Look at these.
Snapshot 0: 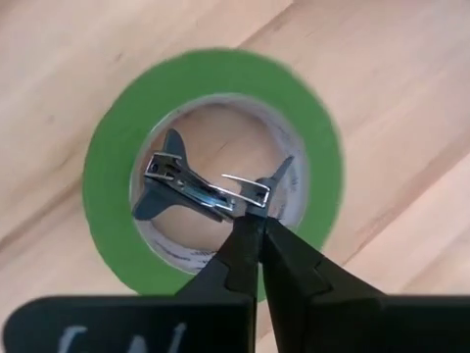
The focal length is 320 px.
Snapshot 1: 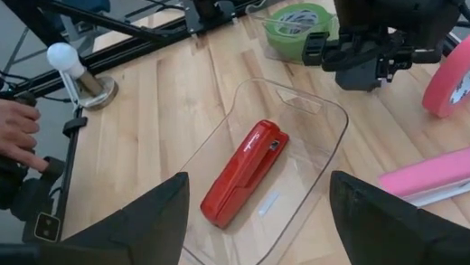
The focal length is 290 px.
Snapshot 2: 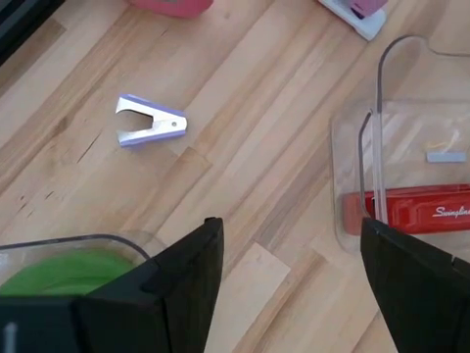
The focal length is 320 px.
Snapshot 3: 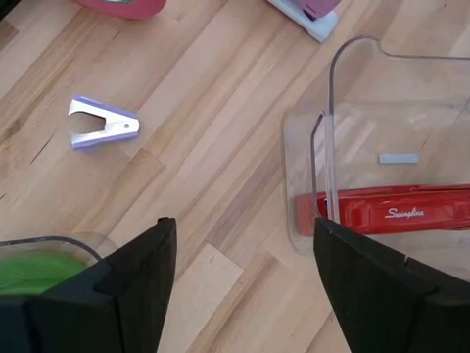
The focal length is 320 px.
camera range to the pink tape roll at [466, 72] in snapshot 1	0.352 m
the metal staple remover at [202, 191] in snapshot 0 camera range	0.130 m
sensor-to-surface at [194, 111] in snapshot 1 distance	0.590 m
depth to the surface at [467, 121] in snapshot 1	0.419 m
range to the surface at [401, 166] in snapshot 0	0.198 m
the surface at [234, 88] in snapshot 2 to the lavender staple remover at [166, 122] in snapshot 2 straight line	0.068 m
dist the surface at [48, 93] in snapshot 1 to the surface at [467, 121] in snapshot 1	0.927 m
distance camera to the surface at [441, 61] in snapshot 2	0.305 m
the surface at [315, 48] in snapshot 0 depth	0.169 m
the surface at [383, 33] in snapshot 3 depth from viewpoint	0.333 m
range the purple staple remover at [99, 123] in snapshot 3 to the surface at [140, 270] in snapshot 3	0.227 m
